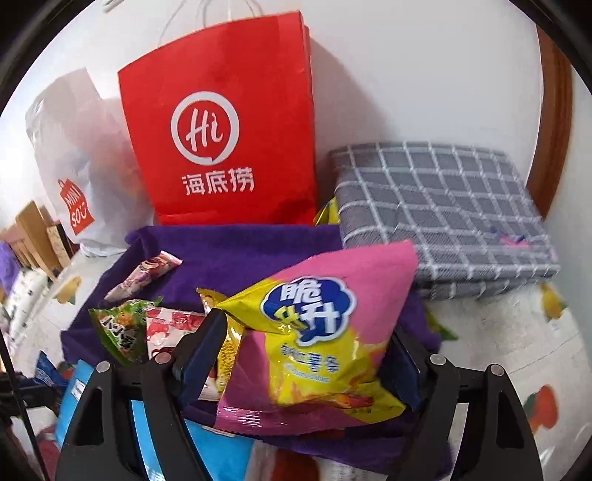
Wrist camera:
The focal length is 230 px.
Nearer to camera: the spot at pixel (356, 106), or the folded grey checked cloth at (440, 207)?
the folded grey checked cloth at (440, 207)

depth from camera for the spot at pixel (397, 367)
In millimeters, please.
78 millimeters

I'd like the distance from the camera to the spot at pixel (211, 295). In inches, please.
5.9 inches

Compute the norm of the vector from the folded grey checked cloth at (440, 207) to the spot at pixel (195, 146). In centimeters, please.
28.8 centimeters

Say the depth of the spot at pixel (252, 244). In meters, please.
0.260 meters

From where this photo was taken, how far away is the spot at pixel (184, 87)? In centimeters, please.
16.6 centimeters

